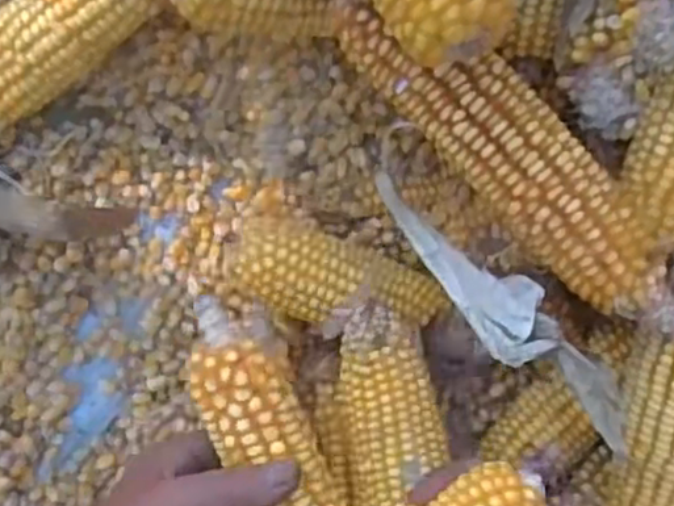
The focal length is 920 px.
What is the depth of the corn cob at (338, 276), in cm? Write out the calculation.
Edges: (233, 241), (426, 324)
Physical size ≈ 11.1 cm
Size in the image = √((426 − 233)² + (324 − 241)²) = 210 px
Distance from the camera = focal length × physical size ÷ size in the image = 920 × 11.1 ÷ 210 = 48.6 cm
